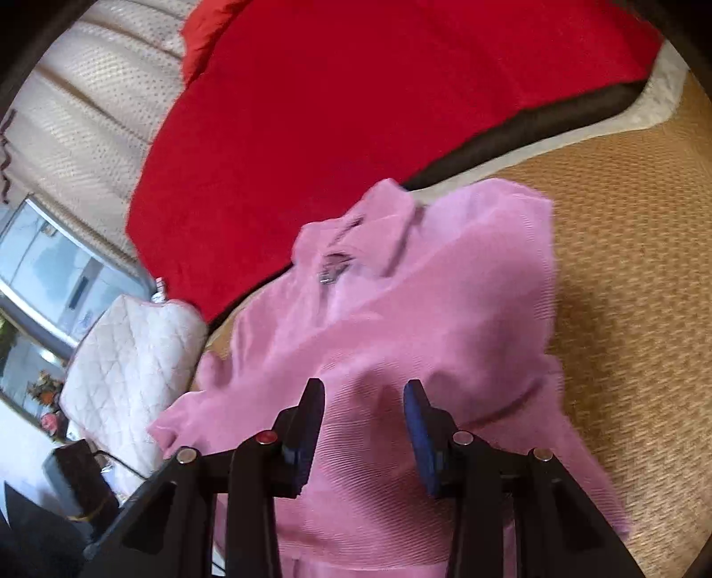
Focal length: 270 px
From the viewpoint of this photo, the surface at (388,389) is 148 mm away.
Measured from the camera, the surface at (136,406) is 480 mm away.
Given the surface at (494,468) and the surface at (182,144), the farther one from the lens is the surface at (182,144).
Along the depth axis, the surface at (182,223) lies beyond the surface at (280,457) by 470 mm.
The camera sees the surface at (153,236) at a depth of 636 mm.
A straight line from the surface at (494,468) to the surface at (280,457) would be 65 mm long.
